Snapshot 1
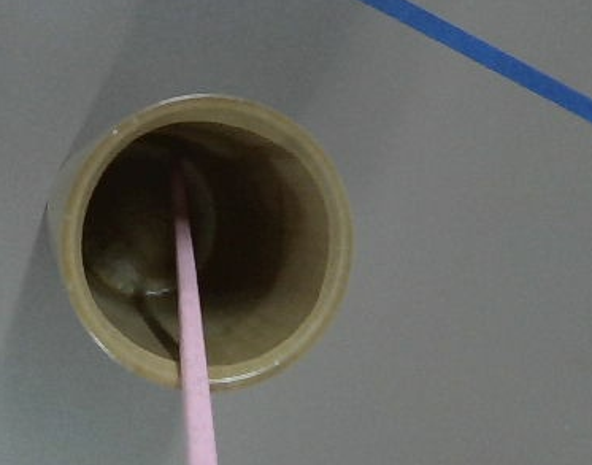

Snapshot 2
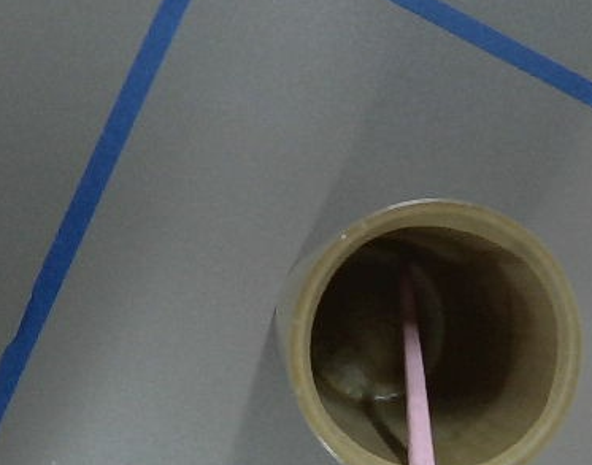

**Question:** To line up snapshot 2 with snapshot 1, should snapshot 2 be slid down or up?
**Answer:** Up

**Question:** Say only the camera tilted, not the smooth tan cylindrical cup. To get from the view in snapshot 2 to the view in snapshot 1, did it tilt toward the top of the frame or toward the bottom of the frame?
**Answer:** Toward the bottom of the frame

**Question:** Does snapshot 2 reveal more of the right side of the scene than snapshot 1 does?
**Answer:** No

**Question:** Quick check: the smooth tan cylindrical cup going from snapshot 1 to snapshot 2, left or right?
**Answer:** Right

